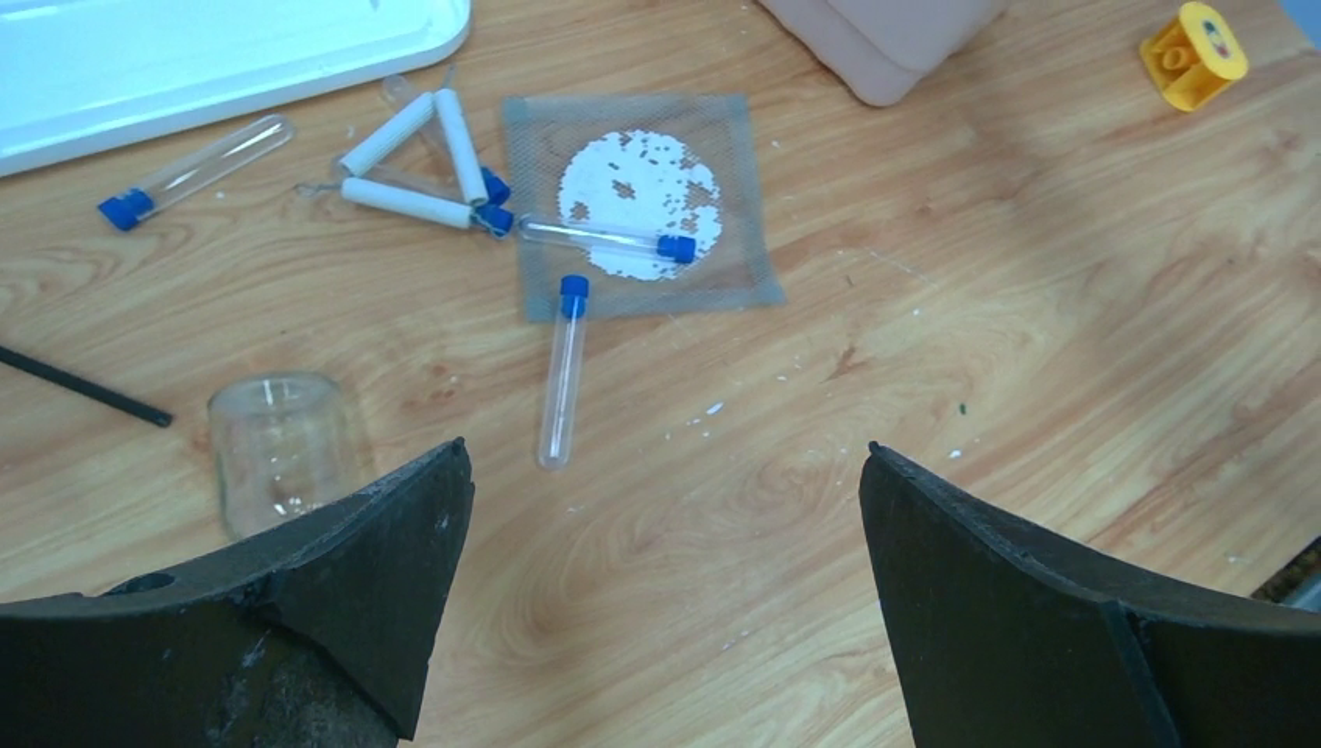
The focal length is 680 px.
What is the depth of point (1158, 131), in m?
0.45
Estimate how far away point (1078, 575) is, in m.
0.08
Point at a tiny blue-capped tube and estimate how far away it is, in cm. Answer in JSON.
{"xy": [570, 320], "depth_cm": 29.8}
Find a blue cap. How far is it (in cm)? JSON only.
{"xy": [125, 206], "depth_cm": 27.8}
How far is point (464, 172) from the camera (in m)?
0.30
